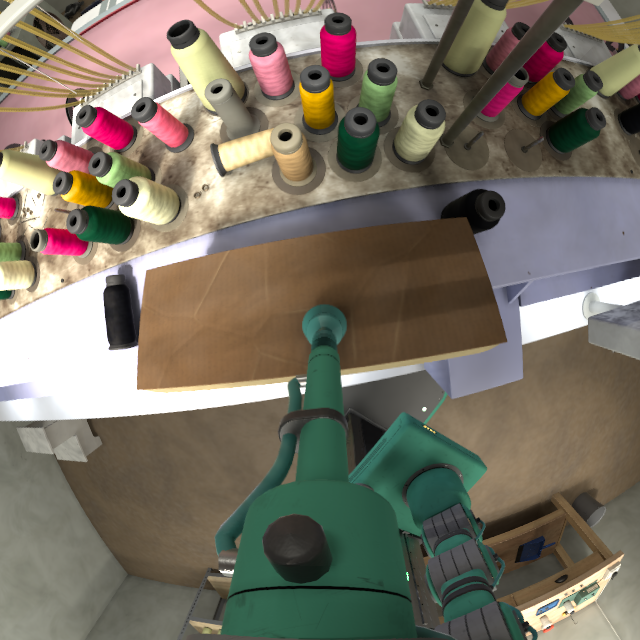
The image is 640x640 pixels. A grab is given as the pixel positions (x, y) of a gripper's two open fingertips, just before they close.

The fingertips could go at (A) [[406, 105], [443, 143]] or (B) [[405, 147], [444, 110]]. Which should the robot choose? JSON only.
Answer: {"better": "A", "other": "blocked"}

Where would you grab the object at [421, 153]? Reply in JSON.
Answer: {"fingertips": [[394, 99], [452, 153]]}

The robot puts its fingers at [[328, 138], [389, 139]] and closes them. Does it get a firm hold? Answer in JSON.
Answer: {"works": true}

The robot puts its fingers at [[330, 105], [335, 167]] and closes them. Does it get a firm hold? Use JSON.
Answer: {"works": false, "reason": "slips"}

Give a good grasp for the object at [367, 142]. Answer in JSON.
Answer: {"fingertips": [[328, 131], [388, 140]]}

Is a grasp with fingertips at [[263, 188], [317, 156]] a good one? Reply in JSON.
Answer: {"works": false, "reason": "slips"}

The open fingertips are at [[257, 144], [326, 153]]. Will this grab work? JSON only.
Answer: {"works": true}

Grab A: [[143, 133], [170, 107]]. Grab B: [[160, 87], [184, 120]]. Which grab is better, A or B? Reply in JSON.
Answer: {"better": "A", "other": "slips"}

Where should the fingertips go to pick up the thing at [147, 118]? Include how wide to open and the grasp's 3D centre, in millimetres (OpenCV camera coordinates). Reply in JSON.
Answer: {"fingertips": [[134, 136], [174, 98]], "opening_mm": 70, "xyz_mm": [-209, -255, 297]}

